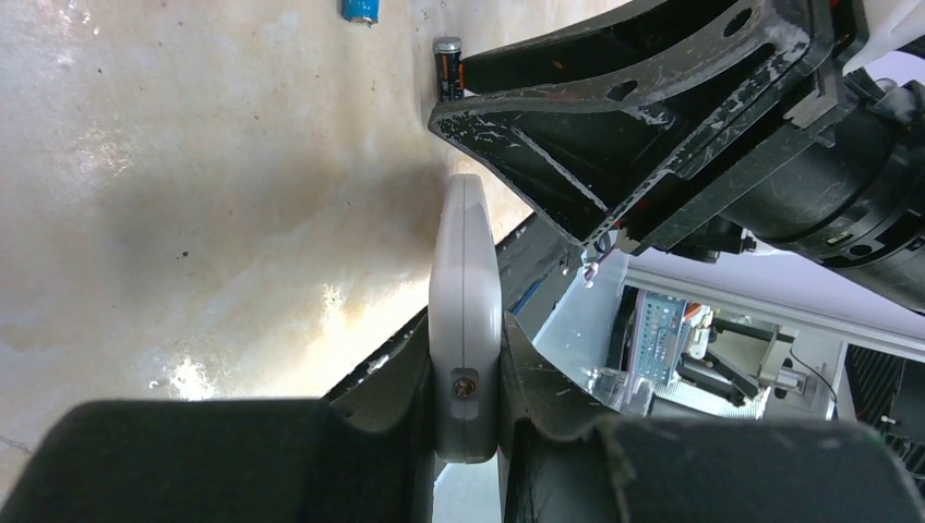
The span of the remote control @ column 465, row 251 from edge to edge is 1.7 centimeters.
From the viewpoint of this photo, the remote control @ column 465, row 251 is 11.5 centimeters away.
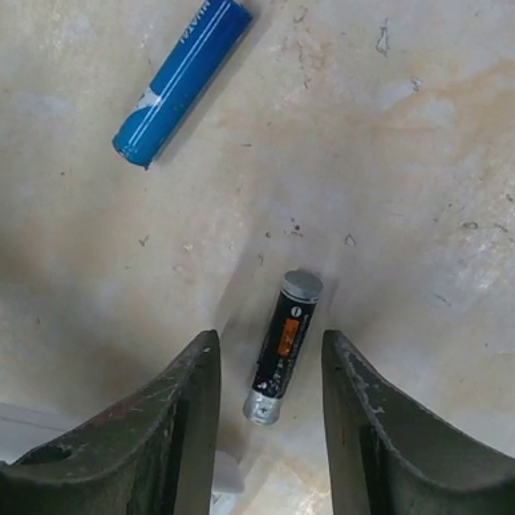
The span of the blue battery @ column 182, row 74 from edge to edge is 1.0 centimeters.
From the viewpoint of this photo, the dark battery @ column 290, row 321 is 14.0 centimeters away.
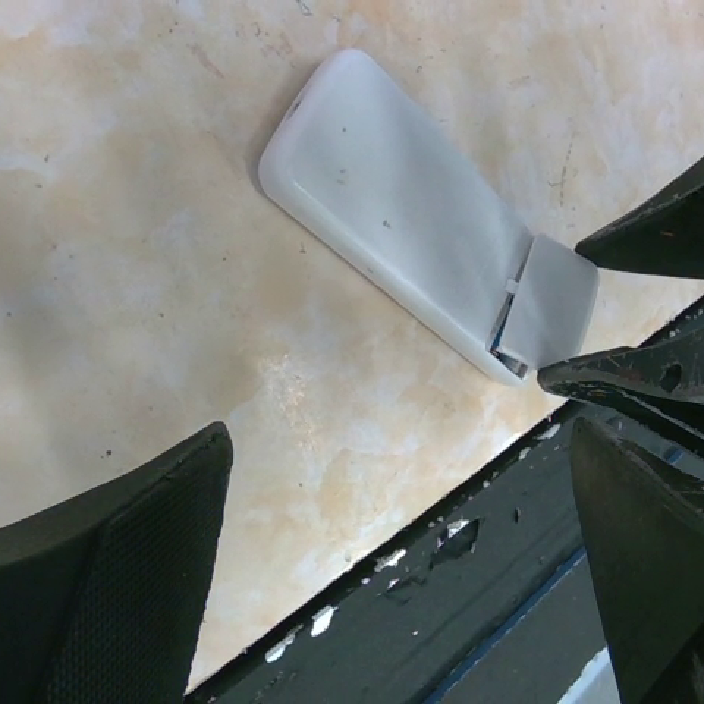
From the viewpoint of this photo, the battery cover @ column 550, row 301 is 23.9 centimeters away.
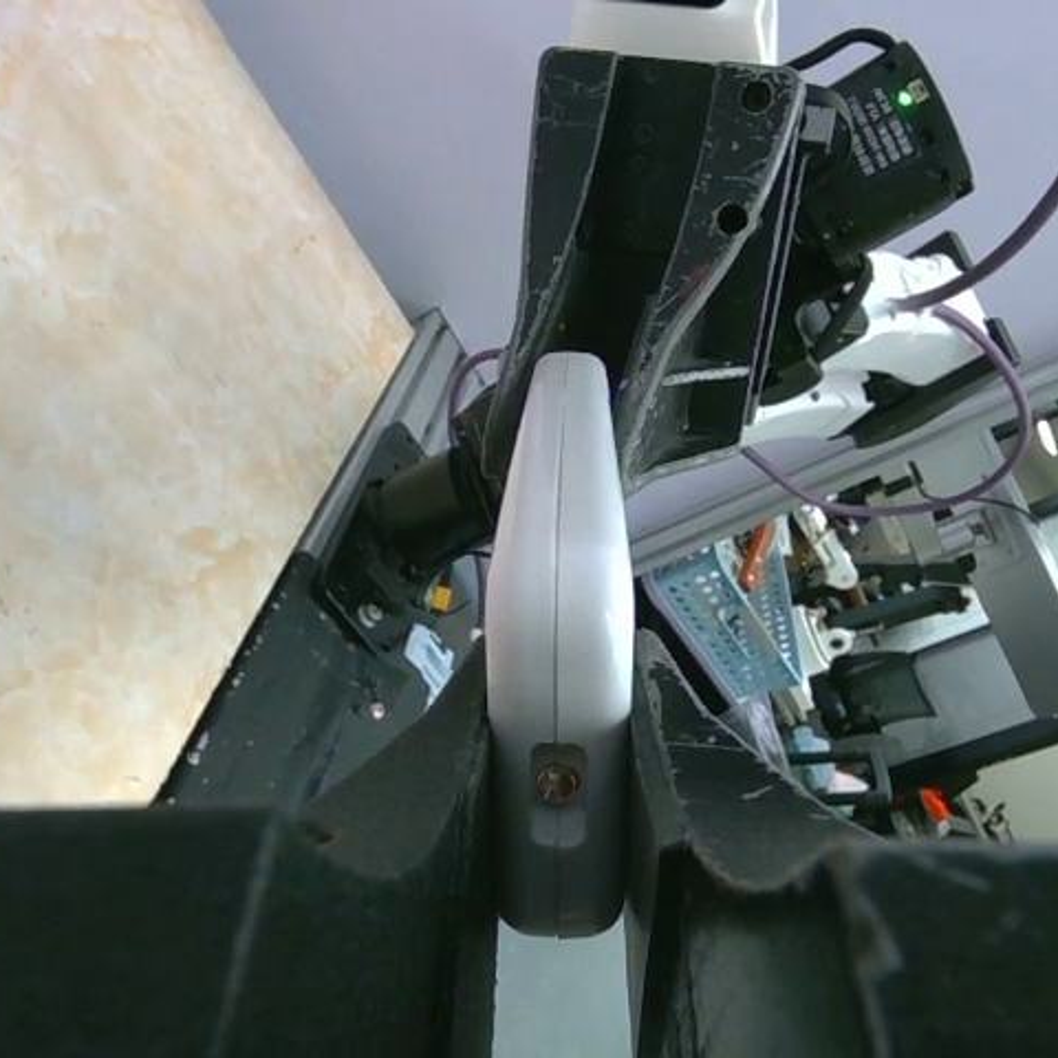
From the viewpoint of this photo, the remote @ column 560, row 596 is 10.4 centimeters away.
